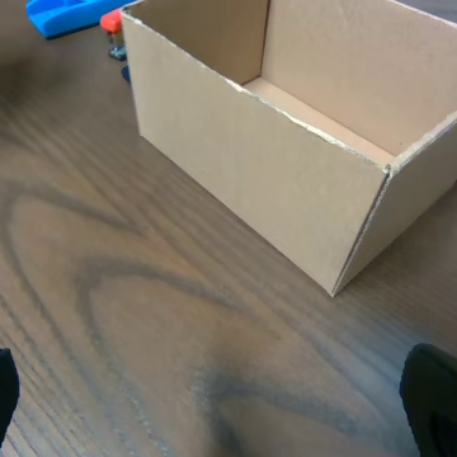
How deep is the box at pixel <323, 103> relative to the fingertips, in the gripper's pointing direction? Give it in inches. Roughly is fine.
Still 10 inches.
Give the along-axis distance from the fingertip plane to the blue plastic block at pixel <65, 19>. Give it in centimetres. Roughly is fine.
The blue plastic block at pixel <65, 19> is 39 centimetres ahead.
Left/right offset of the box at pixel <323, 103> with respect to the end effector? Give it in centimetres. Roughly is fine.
Approximately 9 centimetres right.
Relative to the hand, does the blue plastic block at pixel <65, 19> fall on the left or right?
left
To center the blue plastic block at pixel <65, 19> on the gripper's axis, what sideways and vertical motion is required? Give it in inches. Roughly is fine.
The in-plane displacement from the gripper axis to the blue plastic block at pixel <65, 19> amounts to 6 inches left and 4 inches up.
